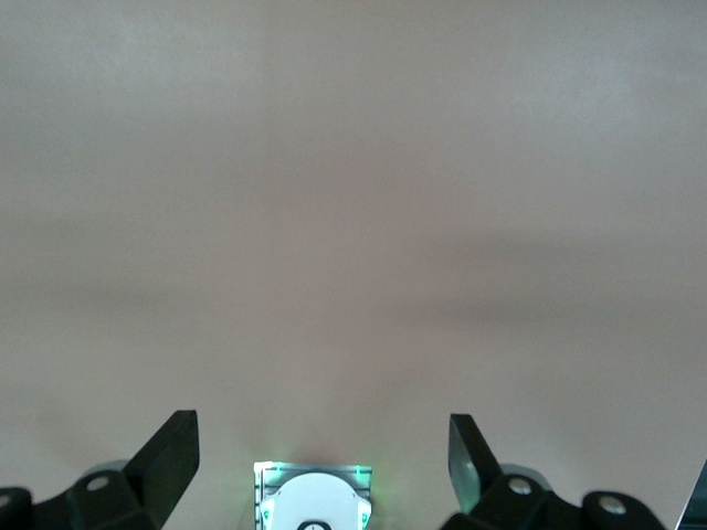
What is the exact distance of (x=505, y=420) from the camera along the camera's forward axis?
2.278 ft

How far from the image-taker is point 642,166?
0.570 metres

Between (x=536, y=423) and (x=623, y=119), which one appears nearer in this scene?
(x=623, y=119)

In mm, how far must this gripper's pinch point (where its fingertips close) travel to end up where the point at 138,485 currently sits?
70

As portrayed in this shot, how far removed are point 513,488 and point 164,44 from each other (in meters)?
0.583

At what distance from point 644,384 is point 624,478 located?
19.1 cm

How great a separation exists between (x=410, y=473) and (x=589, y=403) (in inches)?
12.45

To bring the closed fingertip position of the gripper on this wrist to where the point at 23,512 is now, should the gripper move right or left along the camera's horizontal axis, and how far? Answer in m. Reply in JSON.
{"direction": "left", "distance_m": 0.067}

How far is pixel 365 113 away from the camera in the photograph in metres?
0.541

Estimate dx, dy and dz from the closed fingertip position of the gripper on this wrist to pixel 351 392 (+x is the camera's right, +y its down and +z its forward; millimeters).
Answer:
(4, 138, 506)

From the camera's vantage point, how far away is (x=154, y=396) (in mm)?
663

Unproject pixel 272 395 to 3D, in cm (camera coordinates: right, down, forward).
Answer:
(-13.1, 20.2, 66.8)

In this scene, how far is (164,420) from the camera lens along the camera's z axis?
0.675 meters

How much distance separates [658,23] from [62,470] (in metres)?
1.078

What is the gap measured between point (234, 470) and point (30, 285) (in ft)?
1.388

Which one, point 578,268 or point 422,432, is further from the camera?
point 422,432

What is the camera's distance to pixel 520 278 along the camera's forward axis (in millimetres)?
617

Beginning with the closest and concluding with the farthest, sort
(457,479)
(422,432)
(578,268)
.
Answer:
(457,479) < (578,268) < (422,432)

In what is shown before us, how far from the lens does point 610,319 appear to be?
642 mm

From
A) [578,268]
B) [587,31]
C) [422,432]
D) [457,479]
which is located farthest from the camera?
[422,432]

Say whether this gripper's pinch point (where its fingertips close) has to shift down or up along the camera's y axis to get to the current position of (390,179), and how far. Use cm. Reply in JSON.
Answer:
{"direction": "up", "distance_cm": 17.6}

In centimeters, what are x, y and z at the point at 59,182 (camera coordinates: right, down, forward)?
(-39.1, -11.1, 55.7)

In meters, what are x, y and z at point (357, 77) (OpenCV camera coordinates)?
(0.001, -0.234, 0.527)

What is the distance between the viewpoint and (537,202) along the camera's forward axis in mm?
582

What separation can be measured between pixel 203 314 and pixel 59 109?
31.8cm

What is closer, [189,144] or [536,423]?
[189,144]

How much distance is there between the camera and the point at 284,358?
64.6 cm
